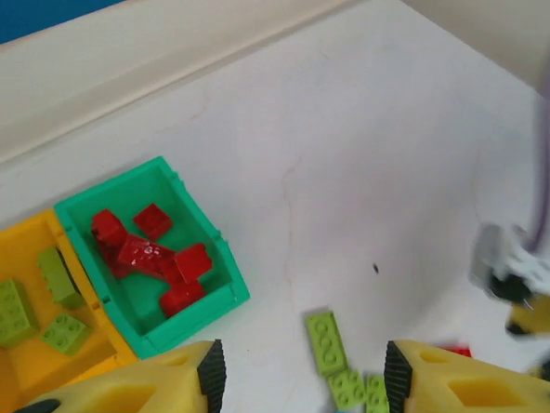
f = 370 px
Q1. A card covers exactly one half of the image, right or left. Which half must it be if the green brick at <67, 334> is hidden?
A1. left

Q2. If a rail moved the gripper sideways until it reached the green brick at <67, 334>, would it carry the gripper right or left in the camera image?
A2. left

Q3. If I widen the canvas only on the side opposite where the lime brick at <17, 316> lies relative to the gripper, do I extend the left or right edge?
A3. right

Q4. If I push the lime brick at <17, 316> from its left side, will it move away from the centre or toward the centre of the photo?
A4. toward the centre

